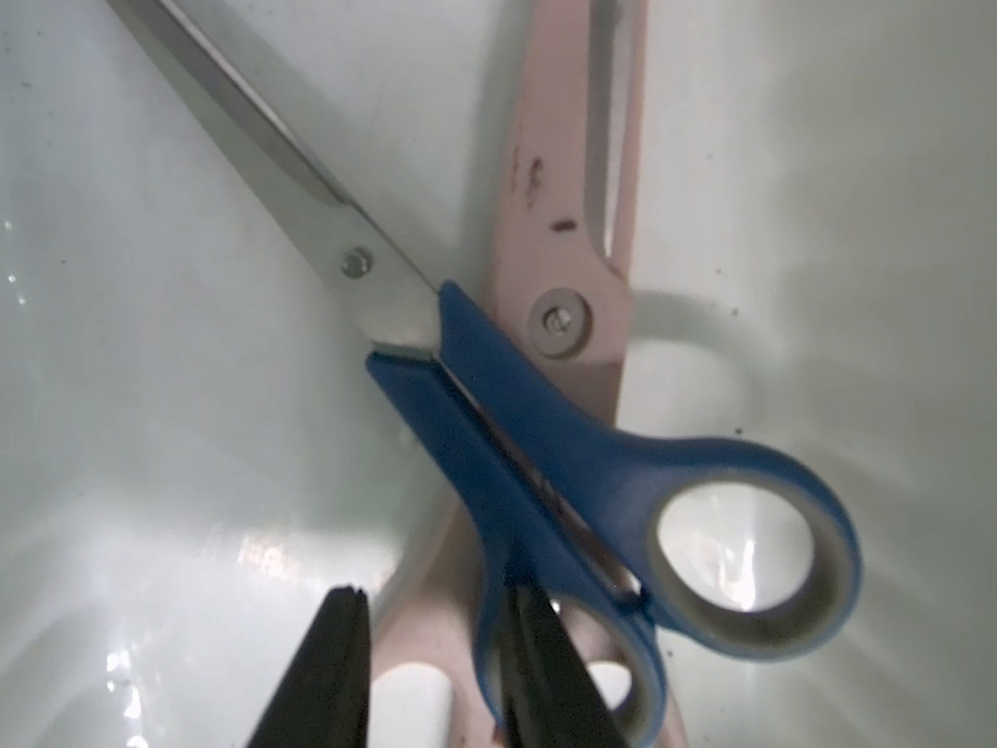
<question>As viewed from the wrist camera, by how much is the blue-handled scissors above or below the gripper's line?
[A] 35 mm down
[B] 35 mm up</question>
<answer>B</answer>
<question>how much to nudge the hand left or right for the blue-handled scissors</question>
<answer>5 mm to the right</answer>
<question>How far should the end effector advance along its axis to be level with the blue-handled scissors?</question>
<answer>10 mm</answer>
